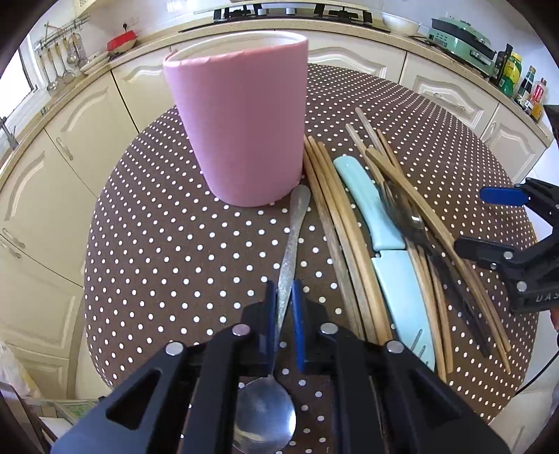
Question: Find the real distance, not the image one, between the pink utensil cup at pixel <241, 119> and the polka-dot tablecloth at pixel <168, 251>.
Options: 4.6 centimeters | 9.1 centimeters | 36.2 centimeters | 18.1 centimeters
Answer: 9.1 centimeters

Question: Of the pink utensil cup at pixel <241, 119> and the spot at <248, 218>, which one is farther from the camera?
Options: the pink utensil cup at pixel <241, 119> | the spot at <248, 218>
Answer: the spot at <248, 218>

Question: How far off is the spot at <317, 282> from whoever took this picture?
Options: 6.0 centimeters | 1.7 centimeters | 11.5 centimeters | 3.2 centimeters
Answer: 11.5 centimeters

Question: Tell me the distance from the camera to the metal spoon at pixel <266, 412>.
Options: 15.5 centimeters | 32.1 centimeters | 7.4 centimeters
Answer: 7.4 centimeters

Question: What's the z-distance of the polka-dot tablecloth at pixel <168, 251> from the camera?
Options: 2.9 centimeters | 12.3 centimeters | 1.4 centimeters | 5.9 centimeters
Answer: 12.3 centimeters

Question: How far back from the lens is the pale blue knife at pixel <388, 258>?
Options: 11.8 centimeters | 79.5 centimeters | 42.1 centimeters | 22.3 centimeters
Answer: 11.8 centimeters

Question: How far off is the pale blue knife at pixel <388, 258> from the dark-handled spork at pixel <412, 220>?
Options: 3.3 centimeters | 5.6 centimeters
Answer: 3.3 centimeters

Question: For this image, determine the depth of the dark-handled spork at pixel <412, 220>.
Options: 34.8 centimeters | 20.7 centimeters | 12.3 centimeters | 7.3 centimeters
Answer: 12.3 centimeters

